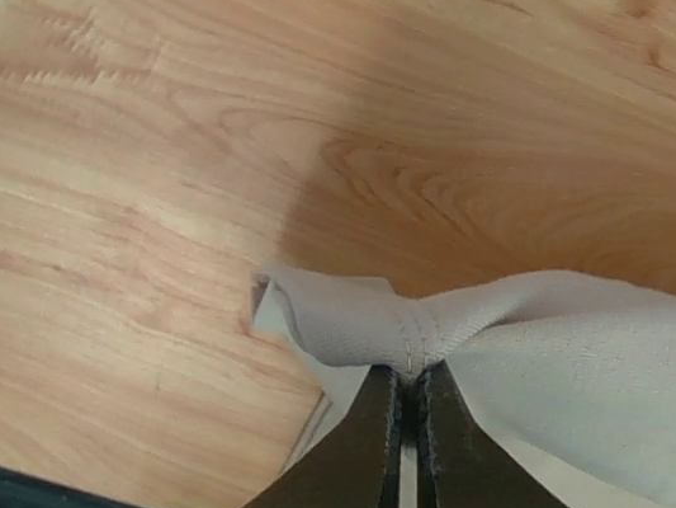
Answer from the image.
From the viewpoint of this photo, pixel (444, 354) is 14.7 centimeters away.
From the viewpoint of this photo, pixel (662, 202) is 35.4 centimeters away.
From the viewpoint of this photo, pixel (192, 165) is 33.8 centimeters away.
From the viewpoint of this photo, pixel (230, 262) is 34.4 centimeters away.
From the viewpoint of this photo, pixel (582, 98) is 34.6 centimeters away.
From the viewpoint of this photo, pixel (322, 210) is 34.4 centimeters away.
